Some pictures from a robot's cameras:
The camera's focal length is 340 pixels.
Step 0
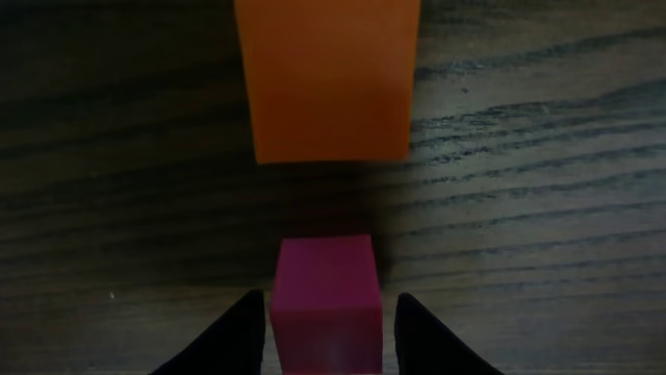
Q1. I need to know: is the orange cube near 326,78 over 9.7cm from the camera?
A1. No.

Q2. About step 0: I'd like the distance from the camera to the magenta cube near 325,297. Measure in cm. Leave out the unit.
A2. 7.7

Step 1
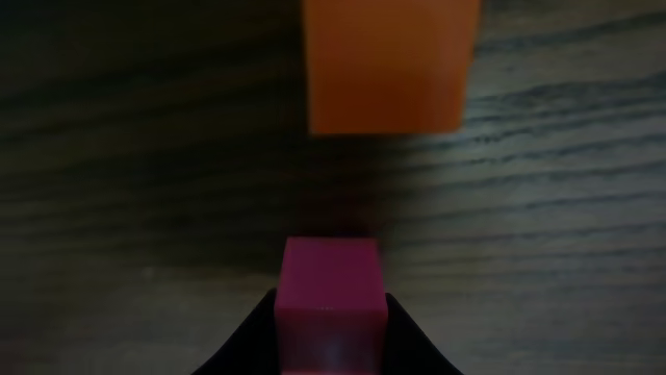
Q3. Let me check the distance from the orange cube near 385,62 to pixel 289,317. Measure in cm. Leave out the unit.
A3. 5.6

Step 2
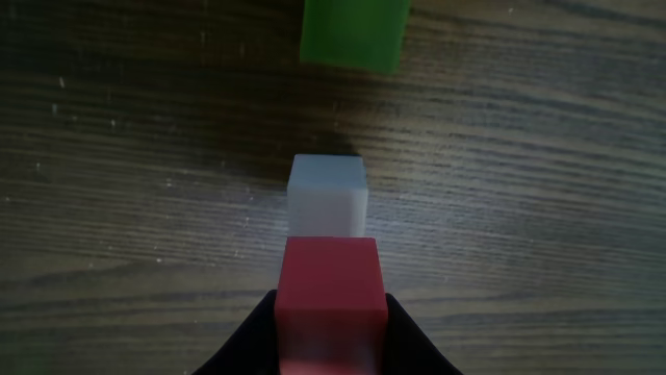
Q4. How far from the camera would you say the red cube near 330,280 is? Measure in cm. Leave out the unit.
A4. 8.4

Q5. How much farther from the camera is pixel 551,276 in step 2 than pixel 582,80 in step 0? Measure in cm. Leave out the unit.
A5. 7.9

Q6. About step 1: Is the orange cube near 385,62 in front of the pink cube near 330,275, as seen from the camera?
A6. Yes.

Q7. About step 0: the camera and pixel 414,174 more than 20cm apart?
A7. No.

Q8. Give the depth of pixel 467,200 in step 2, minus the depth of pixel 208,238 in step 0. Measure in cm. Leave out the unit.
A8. 3.9

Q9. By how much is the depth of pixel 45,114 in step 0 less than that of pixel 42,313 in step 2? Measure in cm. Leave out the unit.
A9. 8.9

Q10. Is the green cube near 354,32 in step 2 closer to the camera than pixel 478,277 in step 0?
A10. Yes.

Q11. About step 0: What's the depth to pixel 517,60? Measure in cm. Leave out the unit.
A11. 7.5

